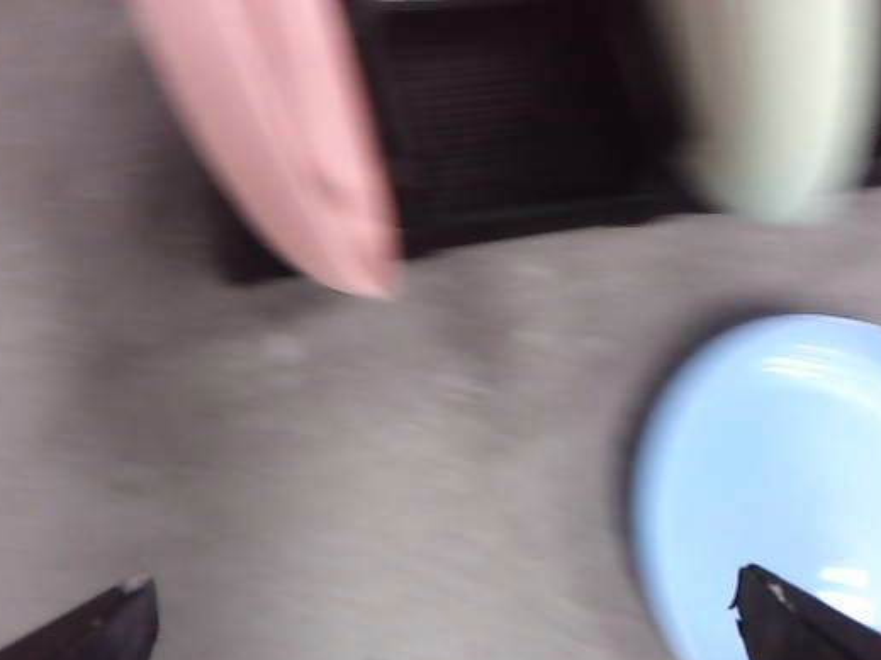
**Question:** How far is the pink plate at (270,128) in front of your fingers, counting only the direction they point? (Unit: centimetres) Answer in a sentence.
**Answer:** The pink plate at (270,128) lies ahead of the gripper tips, along the gripper axis, by 10.0 centimetres.

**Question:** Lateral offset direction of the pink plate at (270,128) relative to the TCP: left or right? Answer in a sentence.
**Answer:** From the hand's current position, the pink plate at (270,128) is to the left.

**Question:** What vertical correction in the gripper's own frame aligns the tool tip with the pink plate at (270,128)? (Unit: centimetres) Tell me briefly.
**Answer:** Move 6.9 centimetres up.

